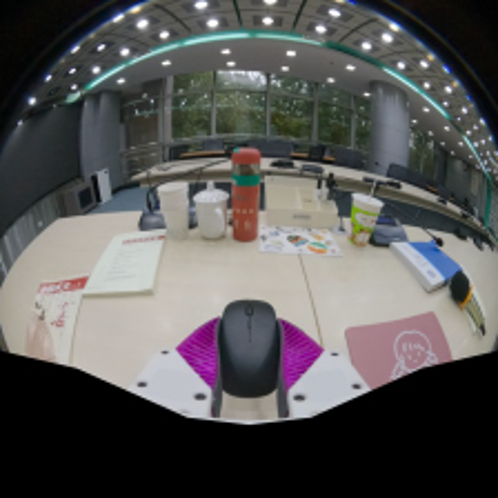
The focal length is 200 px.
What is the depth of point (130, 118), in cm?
361.6
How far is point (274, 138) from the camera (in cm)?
454.1
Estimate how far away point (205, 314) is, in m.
0.29
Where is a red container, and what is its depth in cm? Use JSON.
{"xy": [245, 163], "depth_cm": 39.8}
